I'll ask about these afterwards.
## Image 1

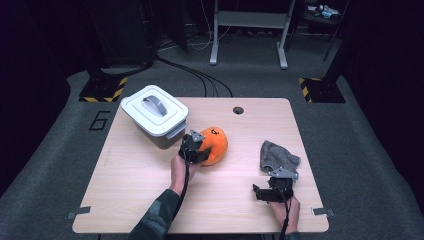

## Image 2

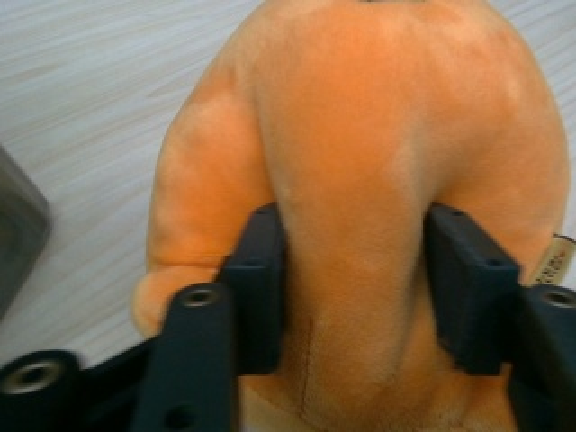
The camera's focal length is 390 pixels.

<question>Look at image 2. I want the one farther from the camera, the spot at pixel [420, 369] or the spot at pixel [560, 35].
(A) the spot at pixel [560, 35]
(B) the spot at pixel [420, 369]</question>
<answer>(A)</answer>
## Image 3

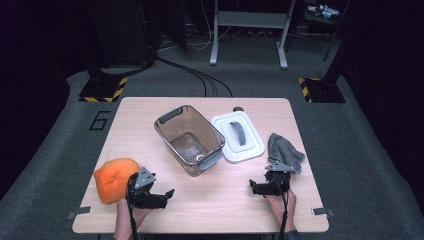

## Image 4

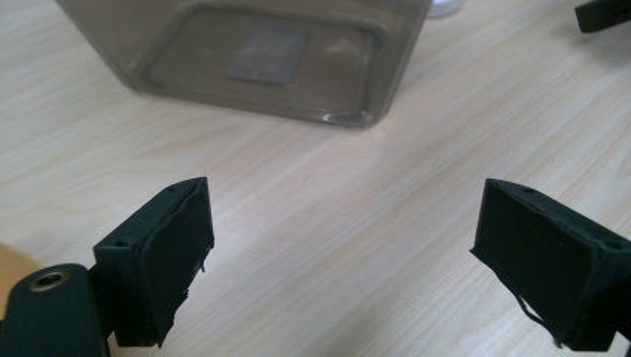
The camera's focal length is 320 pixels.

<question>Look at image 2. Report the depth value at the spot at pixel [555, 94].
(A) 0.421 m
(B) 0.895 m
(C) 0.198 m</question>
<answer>(C)</answer>
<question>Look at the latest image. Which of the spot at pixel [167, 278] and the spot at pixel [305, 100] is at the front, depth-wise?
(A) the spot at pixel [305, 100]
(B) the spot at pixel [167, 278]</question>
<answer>(B)</answer>
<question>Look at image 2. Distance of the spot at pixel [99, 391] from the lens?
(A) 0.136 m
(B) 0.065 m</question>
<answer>(B)</answer>
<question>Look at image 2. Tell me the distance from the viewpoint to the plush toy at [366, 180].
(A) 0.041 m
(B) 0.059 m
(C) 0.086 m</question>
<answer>(C)</answer>
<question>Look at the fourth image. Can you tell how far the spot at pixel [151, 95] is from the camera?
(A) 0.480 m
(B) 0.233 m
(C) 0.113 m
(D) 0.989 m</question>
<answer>(B)</answer>
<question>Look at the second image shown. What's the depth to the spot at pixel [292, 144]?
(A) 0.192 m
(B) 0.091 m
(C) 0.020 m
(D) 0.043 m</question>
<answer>(B)</answer>
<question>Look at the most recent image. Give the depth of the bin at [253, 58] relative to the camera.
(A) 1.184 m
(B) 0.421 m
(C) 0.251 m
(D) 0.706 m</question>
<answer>(C)</answer>
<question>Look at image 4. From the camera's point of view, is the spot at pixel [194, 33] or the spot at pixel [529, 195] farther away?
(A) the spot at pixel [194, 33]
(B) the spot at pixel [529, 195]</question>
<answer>(A)</answer>
